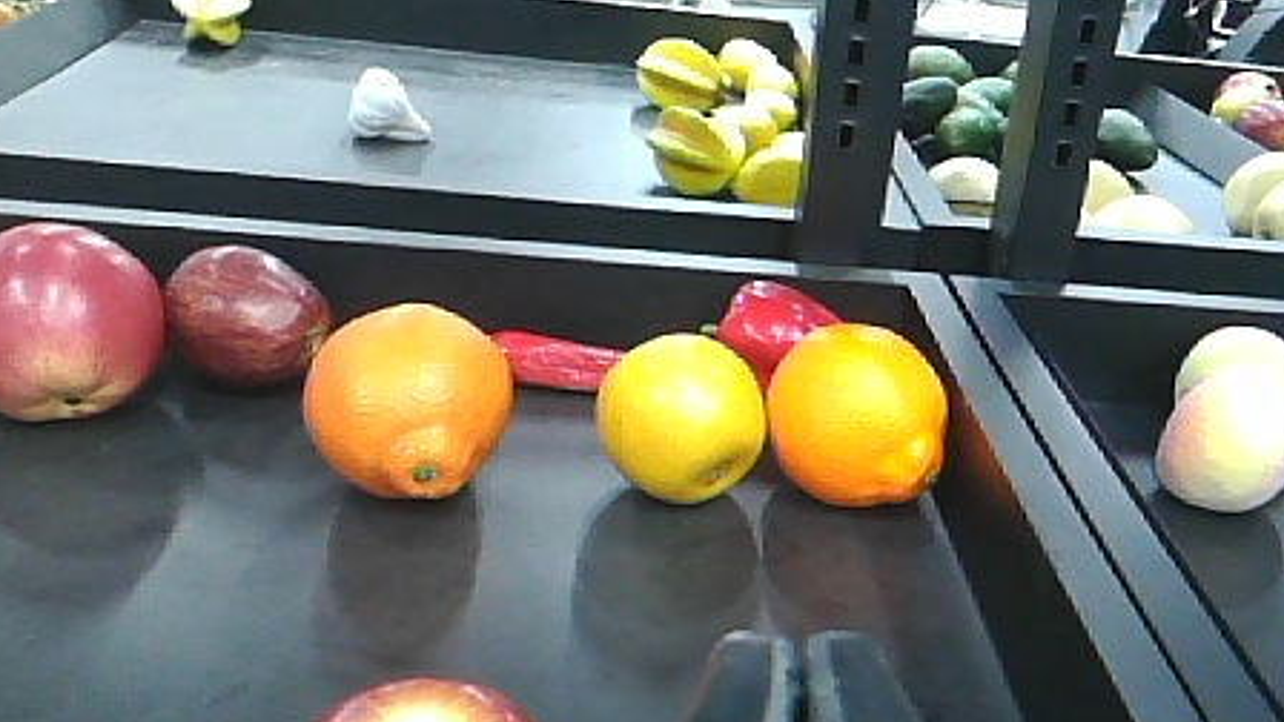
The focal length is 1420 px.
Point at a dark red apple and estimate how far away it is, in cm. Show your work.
Location: (245, 319)
Edges: (204, 376), (276, 259)
Size in the image = √((276 - 204)² + (376 - 259)²) = 137 px
True size ≈ 7.2 cm
Depth = focal length × true size / size in the image = 1420 × 7.2 / 137 = 74.6 cm
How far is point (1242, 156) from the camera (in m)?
1.411
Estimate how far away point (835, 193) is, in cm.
86.8
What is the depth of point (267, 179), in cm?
90.1
